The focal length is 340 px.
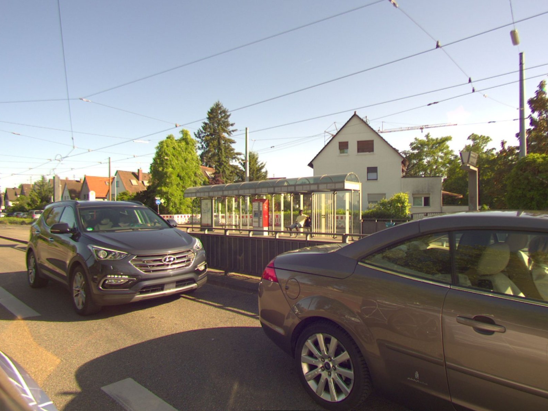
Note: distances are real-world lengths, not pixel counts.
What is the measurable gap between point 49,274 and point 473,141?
46.8m

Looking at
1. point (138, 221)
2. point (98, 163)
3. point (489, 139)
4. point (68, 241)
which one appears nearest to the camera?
point (68, 241)

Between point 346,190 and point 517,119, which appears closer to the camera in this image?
point 346,190

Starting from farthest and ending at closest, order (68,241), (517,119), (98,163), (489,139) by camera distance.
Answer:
(489,139) > (98,163) > (517,119) > (68,241)

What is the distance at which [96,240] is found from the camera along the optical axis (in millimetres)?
4953

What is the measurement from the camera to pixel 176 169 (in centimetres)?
4656

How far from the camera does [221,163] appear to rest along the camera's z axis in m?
56.3

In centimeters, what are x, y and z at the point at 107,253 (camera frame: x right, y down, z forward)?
(-229, 64, 481)

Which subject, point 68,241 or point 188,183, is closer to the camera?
point 68,241

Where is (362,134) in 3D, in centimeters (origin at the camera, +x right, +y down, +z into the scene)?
(943, -728, 3569)

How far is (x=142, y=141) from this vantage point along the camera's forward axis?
37488mm

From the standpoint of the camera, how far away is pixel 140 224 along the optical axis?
23.6 ft

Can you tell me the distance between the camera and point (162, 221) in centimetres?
663

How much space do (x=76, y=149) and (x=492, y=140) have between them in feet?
144

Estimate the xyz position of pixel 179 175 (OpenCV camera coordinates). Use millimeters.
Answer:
(-12806, -3976, 46974)

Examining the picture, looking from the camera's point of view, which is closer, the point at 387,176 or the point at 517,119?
the point at 517,119

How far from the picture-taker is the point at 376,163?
35196 mm

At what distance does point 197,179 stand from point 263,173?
1896 centimetres

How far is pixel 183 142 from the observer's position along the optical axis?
49.9 metres

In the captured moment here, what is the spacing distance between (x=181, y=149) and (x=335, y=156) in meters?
22.9

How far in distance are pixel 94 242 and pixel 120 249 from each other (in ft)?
1.34

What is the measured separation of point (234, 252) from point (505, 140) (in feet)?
82.3

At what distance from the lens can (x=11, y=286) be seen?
7.07 m
